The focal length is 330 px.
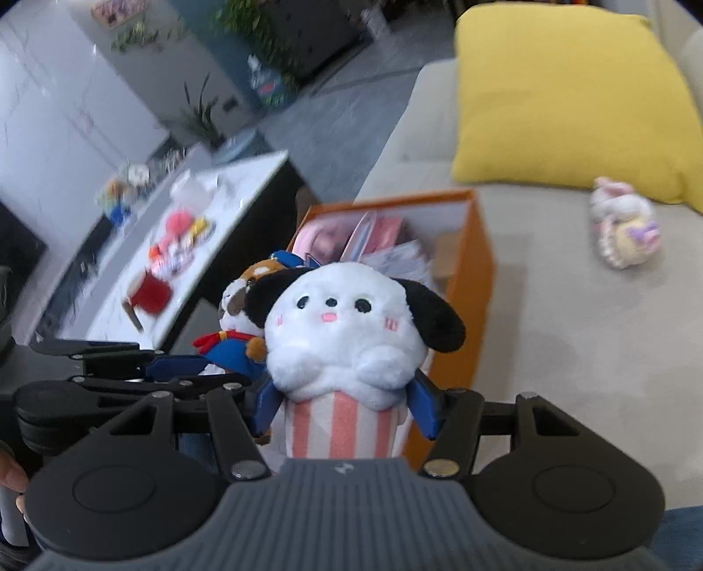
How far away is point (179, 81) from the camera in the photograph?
2.46m

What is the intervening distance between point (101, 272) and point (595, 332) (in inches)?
93.80

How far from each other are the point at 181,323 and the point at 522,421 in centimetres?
77.1

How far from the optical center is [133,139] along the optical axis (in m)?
2.30

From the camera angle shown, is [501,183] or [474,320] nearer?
[474,320]

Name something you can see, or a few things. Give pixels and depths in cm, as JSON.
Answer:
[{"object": "yellow cushion", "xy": [567, 101], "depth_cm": 31.2}, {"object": "beige sofa", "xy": [571, 333], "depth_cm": 28.6}, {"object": "white tabletop", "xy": [202, 260], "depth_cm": 75.5}, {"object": "white dog toy", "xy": [346, 325], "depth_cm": 11.1}, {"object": "bunny toy", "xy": [623, 229], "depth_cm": 24.2}]

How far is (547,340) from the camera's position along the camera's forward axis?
29.5cm

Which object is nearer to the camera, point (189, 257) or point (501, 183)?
point (501, 183)

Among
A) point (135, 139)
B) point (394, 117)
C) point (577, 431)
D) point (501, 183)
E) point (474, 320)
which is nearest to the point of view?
point (577, 431)

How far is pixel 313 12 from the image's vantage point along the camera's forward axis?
113.57 inches

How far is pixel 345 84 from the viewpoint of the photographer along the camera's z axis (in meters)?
2.44

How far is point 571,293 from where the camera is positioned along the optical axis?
307 mm

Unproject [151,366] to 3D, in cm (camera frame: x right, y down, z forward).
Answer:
(-13.1, 4.6, 18.5)

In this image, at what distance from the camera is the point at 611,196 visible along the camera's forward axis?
0.27 m

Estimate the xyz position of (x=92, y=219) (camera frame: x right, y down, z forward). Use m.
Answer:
(-2.259, -0.662, 2.161)

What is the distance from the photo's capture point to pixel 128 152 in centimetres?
229.4

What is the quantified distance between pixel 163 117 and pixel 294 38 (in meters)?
1.72

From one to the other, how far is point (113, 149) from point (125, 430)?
128.24 inches
